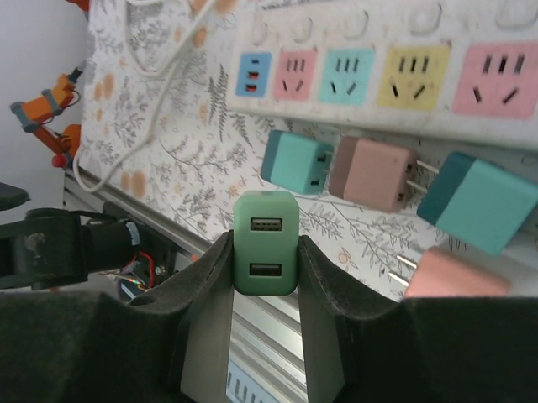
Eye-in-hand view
Tell me how wide the green plug @ (x=266, y=243) is. [centimetres]
~2.5 cm
What's the real length of the green plug @ (x=266, y=243), longest dimension in centimetres?
~4.1 cm
quick check: the green plug @ (x=266, y=243) or the teal plug @ (x=294, y=162) closer to cam?
the green plug
How far do you reckon the teal plug @ (x=294, y=162) is from the salmon plug @ (x=455, y=273) in centimetres?
~12.4 cm
I need to know which of the brown plug @ (x=374, y=172) and the salmon plug @ (x=455, y=273) is farther from the camera.
the brown plug
